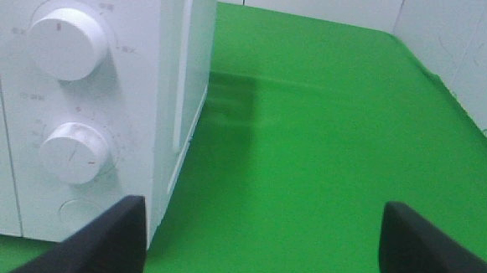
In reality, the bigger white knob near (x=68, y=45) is 40 mm wide.
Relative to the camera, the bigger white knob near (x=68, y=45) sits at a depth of 224 mm.
